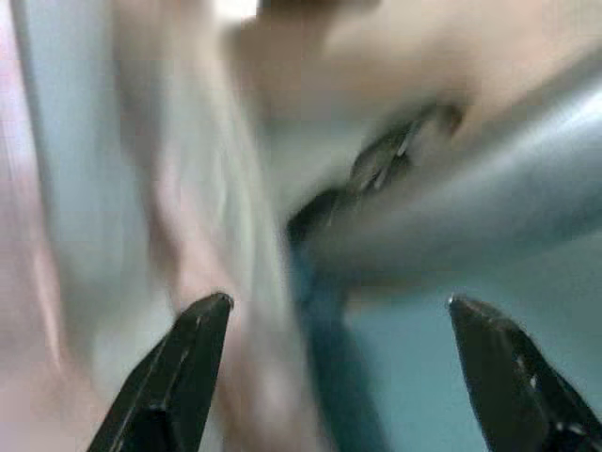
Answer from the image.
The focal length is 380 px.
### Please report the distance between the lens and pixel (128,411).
68 mm

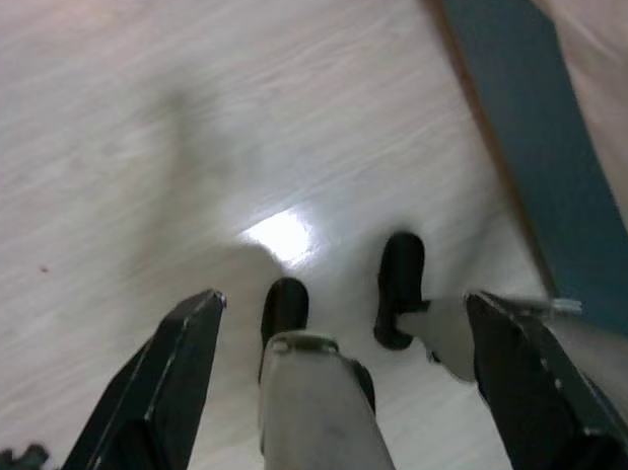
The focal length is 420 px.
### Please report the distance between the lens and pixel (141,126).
602 mm

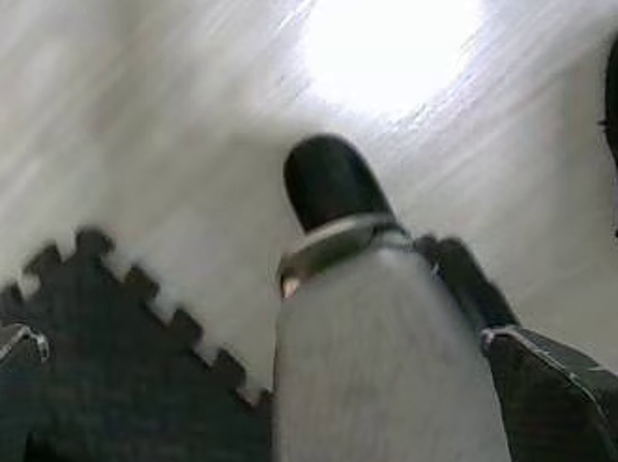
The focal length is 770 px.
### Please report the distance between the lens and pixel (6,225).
607 mm

